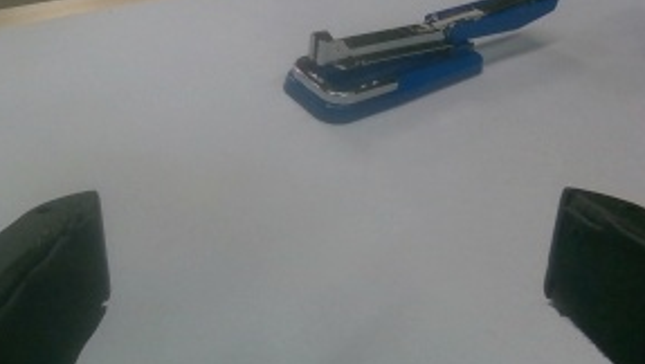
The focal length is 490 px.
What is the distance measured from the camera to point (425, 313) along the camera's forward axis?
0.188 meters

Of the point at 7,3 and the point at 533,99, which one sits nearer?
the point at 533,99

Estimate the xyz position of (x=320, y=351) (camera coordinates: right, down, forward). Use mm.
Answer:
(-1, 59, 171)

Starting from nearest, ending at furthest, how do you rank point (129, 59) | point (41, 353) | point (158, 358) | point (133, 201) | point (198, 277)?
1. point (41, 353)
2. point (158, 358)
3. point (198, 277)
4. point (133, 201)
5. point (129, 59)

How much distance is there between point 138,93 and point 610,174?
0.265 m

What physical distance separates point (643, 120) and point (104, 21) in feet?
1.217

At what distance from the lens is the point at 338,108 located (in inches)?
10.81

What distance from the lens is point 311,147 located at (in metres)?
0.260

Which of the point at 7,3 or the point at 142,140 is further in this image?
the point at 7,3

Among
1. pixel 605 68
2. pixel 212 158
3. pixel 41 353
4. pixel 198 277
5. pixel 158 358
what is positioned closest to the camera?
pixel 41 353

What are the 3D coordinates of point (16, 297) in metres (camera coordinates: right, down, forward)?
(-0.040, 0.015, 0.060)

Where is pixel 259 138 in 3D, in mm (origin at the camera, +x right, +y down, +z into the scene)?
(-35, -24, 262)

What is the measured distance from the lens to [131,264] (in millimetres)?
190

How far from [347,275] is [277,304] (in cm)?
3.1

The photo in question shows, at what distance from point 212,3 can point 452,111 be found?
0.727 feet

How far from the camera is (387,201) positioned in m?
0.233

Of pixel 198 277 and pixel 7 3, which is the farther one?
pixel 7 3

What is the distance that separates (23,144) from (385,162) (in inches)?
7.40

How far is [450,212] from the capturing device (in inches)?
9.13

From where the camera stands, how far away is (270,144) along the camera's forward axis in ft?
0.848

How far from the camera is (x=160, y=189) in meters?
0.224

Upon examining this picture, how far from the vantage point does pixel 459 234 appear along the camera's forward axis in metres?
0.222

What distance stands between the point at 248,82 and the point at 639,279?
0.856 feet
